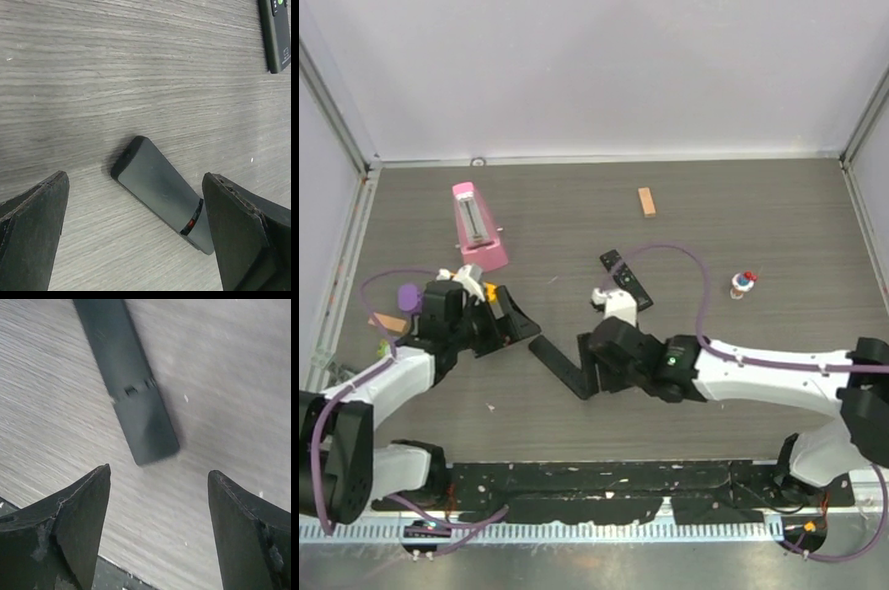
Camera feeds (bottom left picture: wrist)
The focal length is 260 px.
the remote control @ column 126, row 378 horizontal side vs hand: left
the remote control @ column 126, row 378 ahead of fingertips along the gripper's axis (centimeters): 8.7
